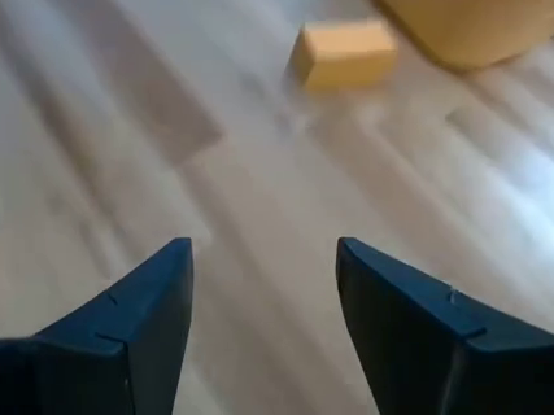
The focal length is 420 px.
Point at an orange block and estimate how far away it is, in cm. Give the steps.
Location: (344, 53)
Endpoints: (291, 57), (396, 54)
Size in pixels = √((396 - 291)² + (57 - 54)²) = 105 px
Real size ≈ 6.7 cm
Distance = focal length × real size / size in pixels = 420 × 6.7 / 105 = 26.8 cm
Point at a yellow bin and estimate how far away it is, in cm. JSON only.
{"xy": [474, 25], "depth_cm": 27.2}
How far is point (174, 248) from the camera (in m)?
0.099
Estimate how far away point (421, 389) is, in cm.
6.8
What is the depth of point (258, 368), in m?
0.191
